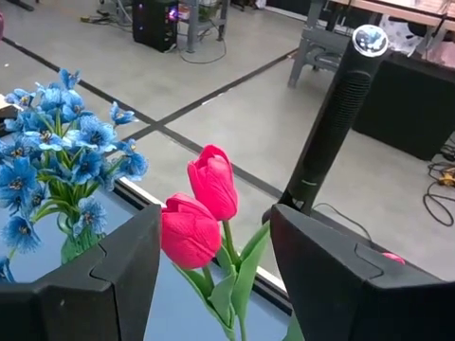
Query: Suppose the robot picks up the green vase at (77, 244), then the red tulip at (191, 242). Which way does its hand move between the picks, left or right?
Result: right
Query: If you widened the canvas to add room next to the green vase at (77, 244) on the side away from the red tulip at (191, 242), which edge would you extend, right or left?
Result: left
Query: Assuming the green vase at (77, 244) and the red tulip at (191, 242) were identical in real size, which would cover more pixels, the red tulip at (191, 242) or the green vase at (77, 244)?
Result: the red tulip
